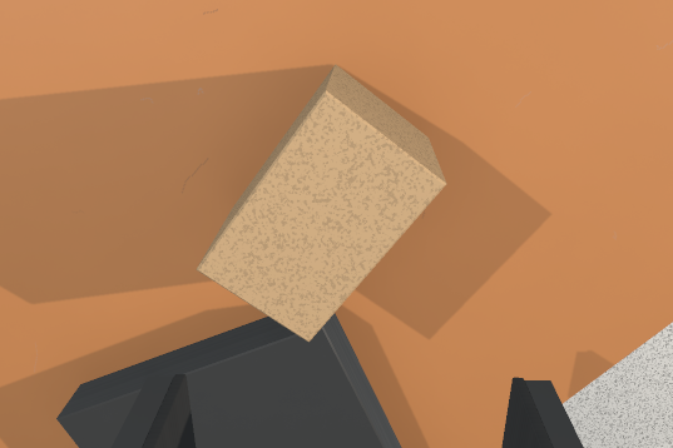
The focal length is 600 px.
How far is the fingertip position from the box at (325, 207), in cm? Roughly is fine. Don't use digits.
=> Ten centimetres
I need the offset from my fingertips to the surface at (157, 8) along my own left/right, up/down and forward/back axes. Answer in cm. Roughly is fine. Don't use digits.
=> Left: eight centimetres / up: seven centimetres / forward: seventeen centimetres
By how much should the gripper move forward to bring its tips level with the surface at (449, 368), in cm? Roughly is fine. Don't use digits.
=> Seventeen centimetres
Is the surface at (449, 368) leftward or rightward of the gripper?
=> Right
